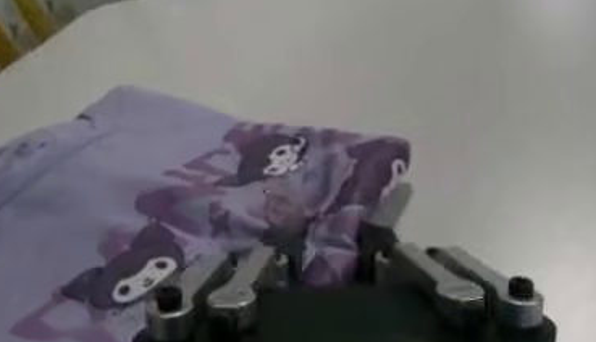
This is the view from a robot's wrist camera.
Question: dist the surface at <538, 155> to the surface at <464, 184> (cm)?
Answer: It comes to 3.6 cm.

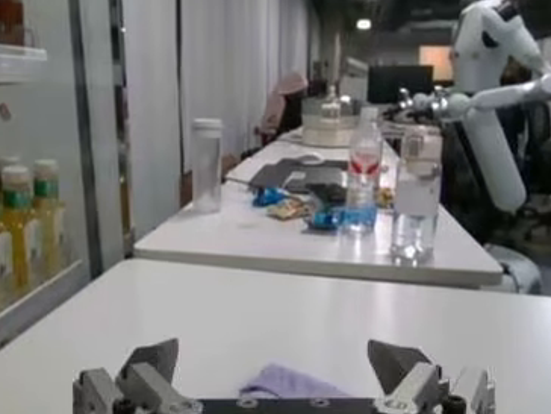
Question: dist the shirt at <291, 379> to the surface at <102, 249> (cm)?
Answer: It comes to 198.8 cm.

